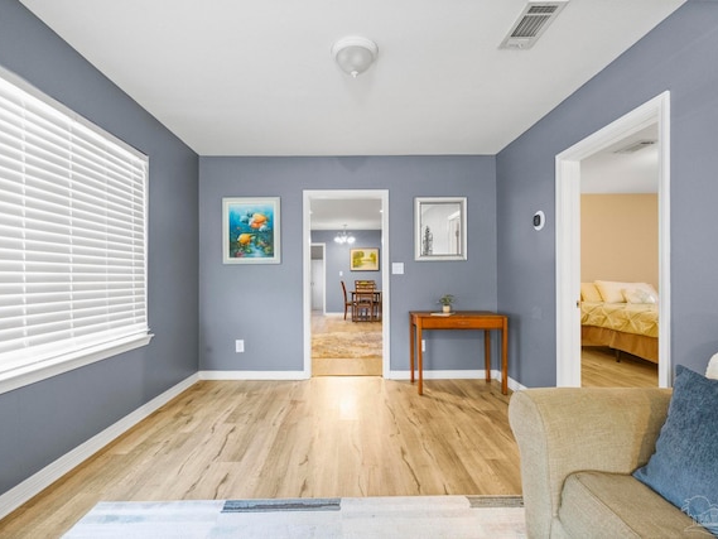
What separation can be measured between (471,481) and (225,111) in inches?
113

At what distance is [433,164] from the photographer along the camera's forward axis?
3833 millimetres

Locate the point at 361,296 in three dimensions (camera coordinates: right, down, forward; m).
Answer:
(0.05, 0.61, 8.52)

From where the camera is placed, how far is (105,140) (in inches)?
88.9

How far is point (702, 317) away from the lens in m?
1.66

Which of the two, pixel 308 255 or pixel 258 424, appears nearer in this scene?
pixel 258 424

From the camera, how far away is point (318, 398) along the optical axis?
318cm

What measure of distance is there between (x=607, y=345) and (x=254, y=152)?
4.64 metres

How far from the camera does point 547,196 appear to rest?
9.50ft

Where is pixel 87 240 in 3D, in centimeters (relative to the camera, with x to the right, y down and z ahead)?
(-159, -17, 212)

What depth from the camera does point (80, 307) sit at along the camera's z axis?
2070 mm

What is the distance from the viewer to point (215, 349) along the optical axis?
3.72 meters

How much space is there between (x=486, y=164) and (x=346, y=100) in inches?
75.2

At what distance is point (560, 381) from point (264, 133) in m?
3.05

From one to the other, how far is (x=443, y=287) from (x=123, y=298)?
2.83 meters

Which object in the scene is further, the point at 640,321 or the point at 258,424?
the point at 640,321

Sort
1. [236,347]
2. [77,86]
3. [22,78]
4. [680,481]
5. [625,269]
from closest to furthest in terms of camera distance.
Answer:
[680,481] < [22,78] < [77,86] < [236,347] < [625,269]

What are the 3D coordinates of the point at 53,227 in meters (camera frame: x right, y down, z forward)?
(-1.57, -0.21, 1.85)

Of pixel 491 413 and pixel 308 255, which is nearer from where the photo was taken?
pixel 491 413

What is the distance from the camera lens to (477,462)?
6.89 feet

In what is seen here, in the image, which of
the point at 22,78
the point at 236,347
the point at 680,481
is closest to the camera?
the point at 680,481

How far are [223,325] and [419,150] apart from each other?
8.64 feet

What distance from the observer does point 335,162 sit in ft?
12.4
